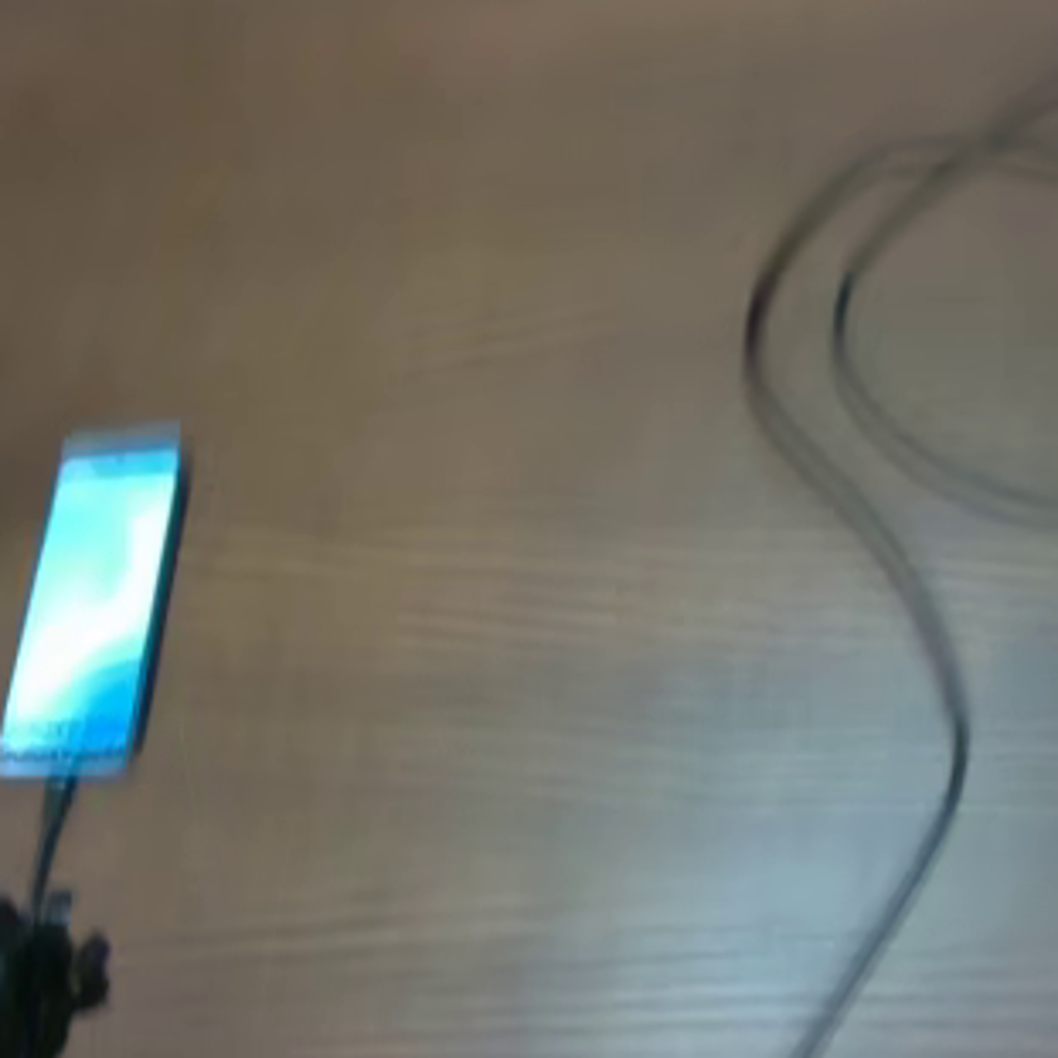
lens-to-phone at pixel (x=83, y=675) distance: 21 inches.
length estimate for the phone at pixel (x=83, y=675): 7 inches.
